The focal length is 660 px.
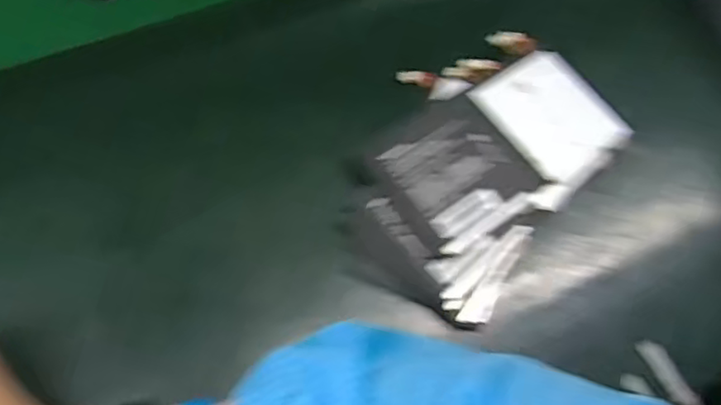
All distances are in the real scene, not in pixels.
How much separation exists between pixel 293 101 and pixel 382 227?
0.114 m

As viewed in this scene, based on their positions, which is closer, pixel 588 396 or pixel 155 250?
pixel 588 396

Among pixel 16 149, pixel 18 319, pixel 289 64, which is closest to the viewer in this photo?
pixel 18 319

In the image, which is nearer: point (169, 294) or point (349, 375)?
point (349, 375)

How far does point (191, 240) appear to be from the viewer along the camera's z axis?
42.4cm

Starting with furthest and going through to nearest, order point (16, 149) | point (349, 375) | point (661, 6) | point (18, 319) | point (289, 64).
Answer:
1. point (661, 6)
2. point (289, 64)
3. point (16, 149)
4. point (18, 319)
5. point (349, 375)

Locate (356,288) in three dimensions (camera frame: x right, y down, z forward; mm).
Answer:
(-3, 52, 414)

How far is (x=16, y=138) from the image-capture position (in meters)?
0.429

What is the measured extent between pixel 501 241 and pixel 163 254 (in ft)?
0.710

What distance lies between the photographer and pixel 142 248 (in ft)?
1.369

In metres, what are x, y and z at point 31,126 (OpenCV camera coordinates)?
(-0.223, -0.052, 0.434)

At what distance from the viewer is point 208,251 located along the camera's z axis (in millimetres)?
423

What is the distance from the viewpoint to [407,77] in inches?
19.08

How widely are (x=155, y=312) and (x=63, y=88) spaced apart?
0.171 metres

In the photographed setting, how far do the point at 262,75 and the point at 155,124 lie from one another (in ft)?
0.274

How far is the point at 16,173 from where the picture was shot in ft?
1.375

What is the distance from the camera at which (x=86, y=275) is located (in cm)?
40.4

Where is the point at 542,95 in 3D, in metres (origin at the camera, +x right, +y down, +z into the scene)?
(0.130, -0.078, 0.468)

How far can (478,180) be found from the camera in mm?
436

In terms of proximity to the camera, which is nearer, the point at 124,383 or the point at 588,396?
the point at 588,396

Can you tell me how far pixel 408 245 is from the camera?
1.376ft

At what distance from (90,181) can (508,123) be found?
0.285m

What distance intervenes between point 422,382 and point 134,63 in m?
0.307
